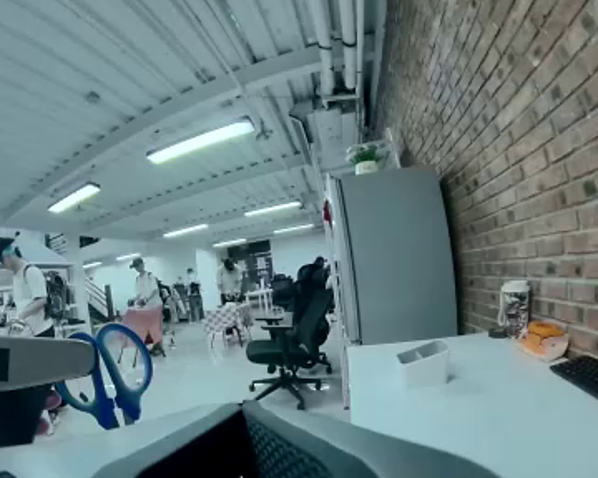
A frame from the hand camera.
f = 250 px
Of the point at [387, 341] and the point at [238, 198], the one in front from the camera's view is the point at [387, 341].
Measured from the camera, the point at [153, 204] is 12.6 feet away.
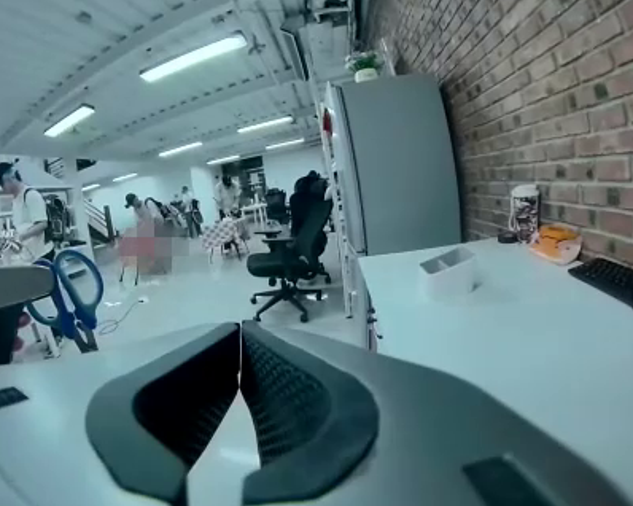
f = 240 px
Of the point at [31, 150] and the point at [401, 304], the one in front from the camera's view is the point at [401, 304].
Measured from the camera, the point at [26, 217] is 3.7 feet away.
